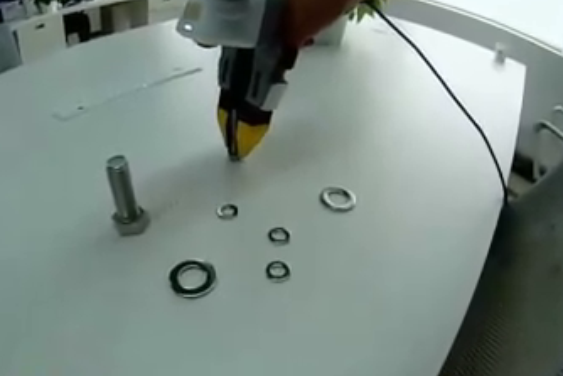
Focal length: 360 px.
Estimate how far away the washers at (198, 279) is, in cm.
26.8
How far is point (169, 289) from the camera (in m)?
0.252
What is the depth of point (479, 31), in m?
1.650
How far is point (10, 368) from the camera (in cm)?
19.0
